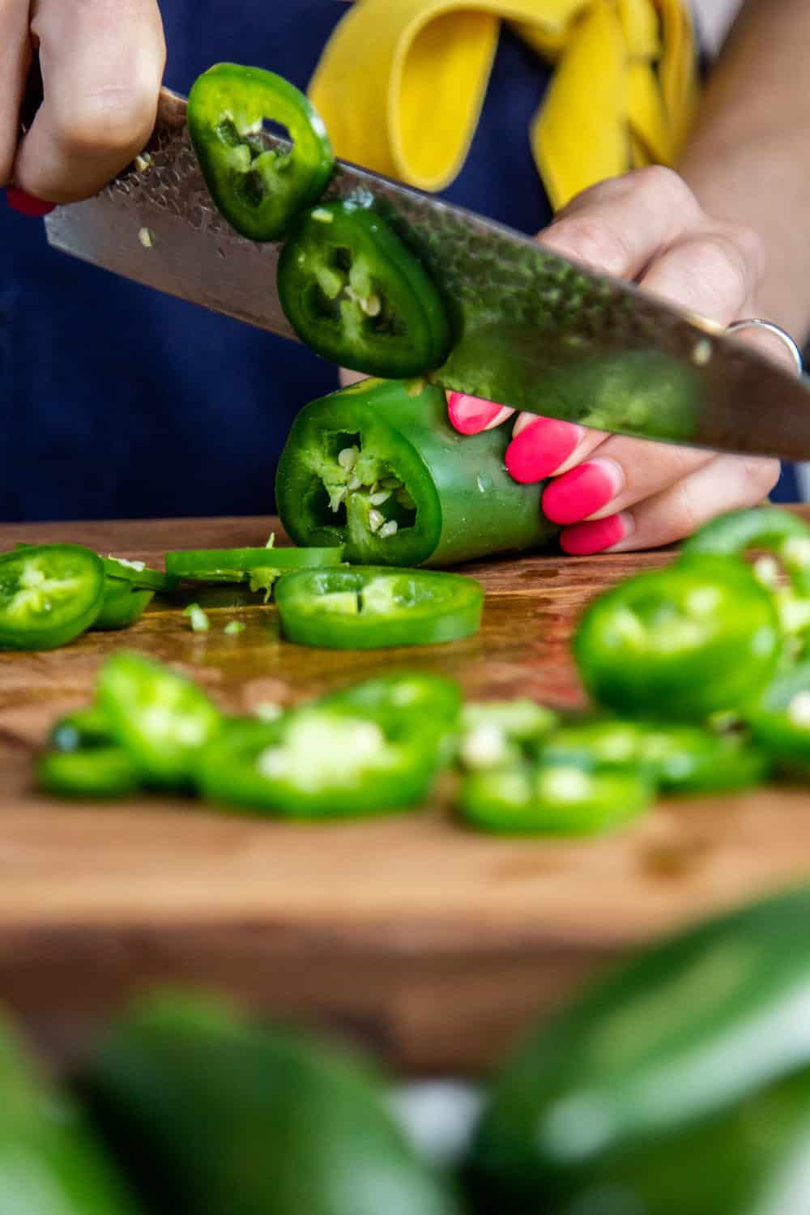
> is the sliced jalapeno pepper at x=402, y=480 over 2 centimeters wide
Return a boolean.
True
> Find the distance between the sliced jalapeno pepper at x=402, y=480 and the camera.
39.3 centimeters.
